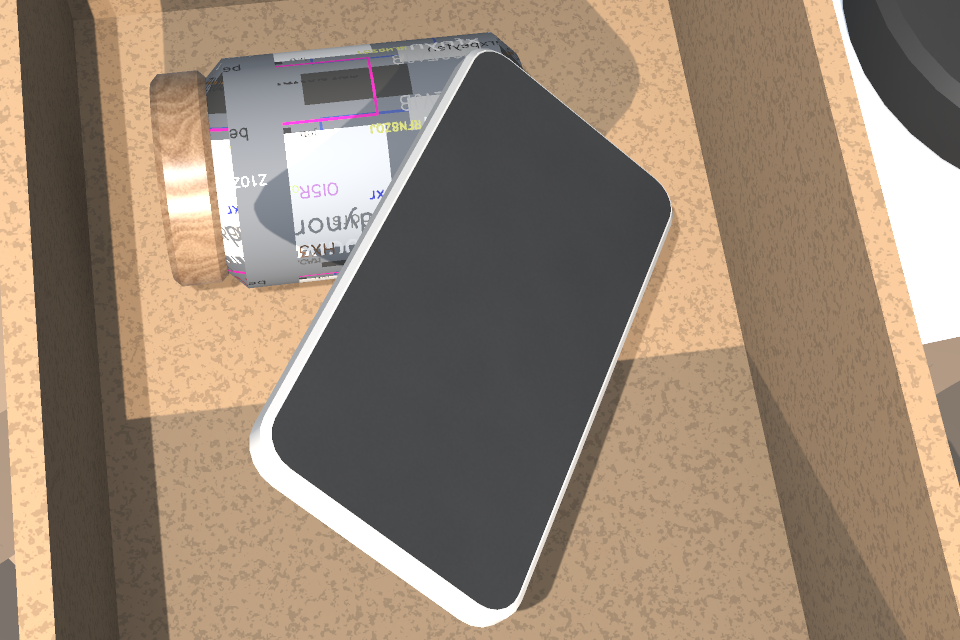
Prompt: Tell me the distance from the viewpoint to the phone seen at column 468, row 342. Report lengths in centimeters.
Response: 41.8cm from the camera.

Prompt: Give the 3D distance separating the jar seen at column 290, row 153 and the phone seen at column 468, row 342. Report lengths in centimeters.
Response: The distance is about 8.4cm.

Prompt: From the camera's point of view, which is nearer: point column 198, row 260 or point column 250, row 0?
Response: Looks like point column 198, row 260.

Prompt: distance point column 140, row 137 and point column 198, row 260
Report lengths in centimeters.
Response: My estimate is 7.4cm.

